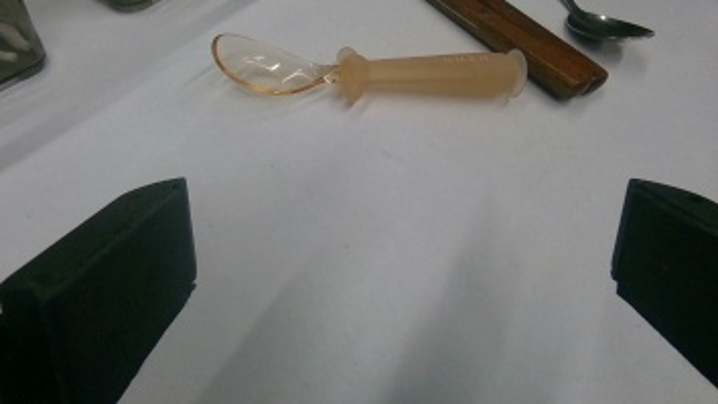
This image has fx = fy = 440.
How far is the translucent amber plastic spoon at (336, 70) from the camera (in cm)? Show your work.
Actual size ≈ 12.8 cm
Edge pixels: (218, 64), (524, 82)
Size in pixels = √((524 - 218)² + (82 - 64)²) = 307 px
Depth = focal length · actual size / size in pixels = 440 · 12.8 / 307 = 18.3 cm
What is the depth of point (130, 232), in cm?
6.9
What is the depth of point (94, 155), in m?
0.145
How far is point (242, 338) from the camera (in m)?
0.116
